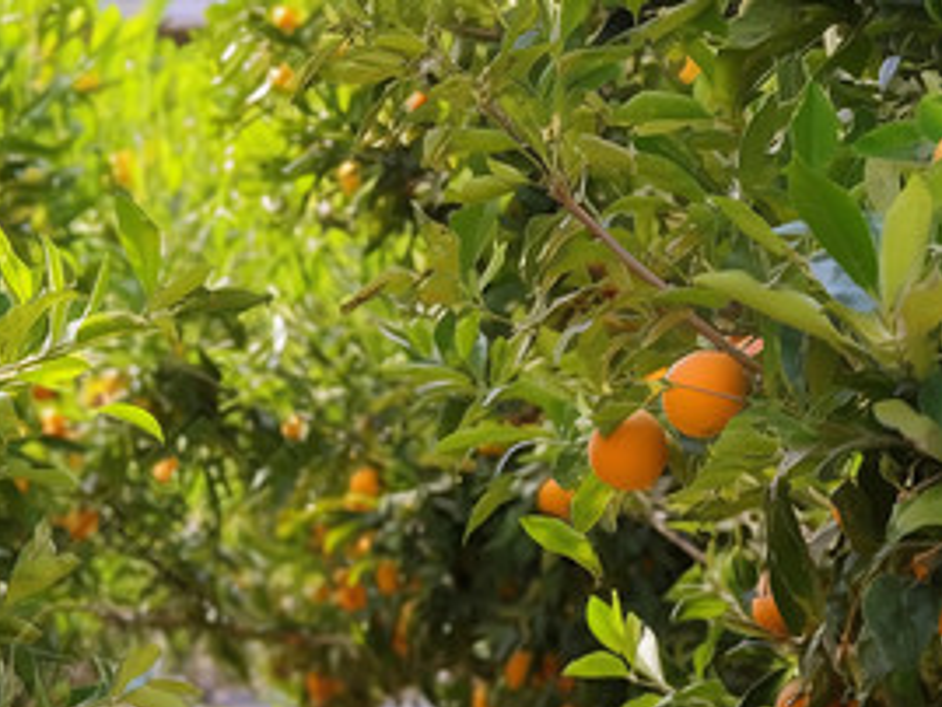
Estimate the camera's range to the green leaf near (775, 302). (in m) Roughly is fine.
2.1 m
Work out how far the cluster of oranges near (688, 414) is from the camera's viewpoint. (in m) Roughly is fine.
2.4 m
